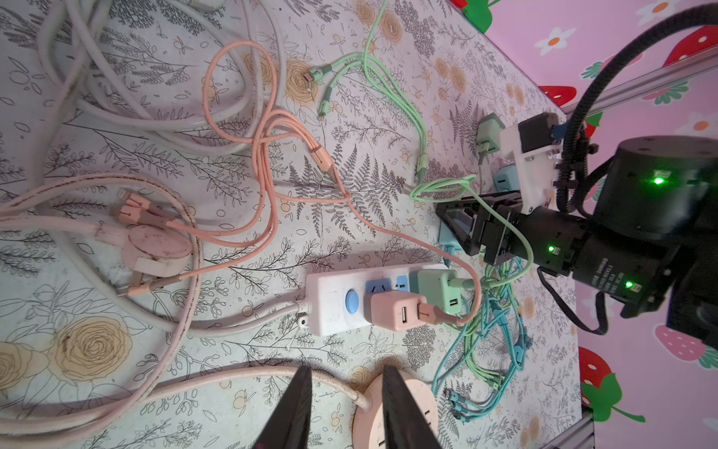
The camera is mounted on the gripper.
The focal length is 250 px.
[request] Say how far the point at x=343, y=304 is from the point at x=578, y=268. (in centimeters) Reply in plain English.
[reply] A straight line from the point at x=343, y=304 to the point at x=578, y=268 would be 22.3cm long.
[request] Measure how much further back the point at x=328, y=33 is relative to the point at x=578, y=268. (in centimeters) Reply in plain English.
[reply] Taking the point at x=578, y=268 as the reference, the point at x=328, y=33 is farther away by 4.8cm.
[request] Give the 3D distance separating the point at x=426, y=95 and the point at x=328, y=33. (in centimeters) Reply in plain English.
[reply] The Euclidean distance from the point at x=426, y=95 to the point at x=328, y=33 measures 16.0cm.
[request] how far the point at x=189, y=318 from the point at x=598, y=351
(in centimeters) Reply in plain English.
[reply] From the point at x=189, y=318 to the point at x=598, y=351 it is 87.4cm.
